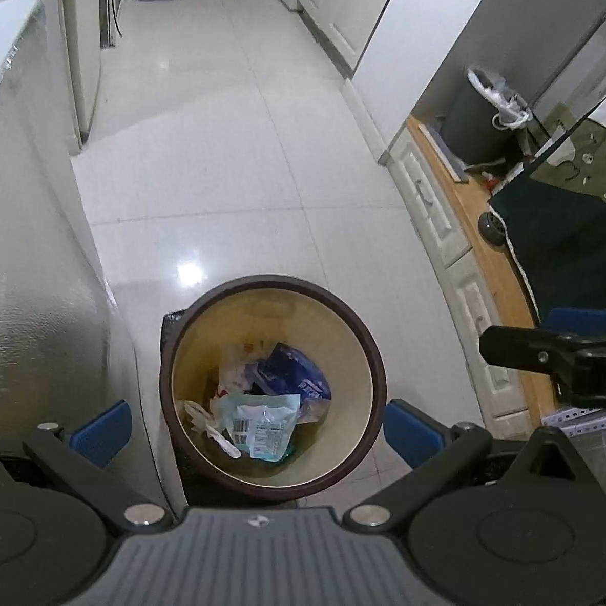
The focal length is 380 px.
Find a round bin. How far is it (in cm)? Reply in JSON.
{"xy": [259, 308], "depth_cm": 48.9}
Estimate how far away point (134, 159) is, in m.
1.10
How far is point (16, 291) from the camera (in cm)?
22.0
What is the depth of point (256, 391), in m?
0.55
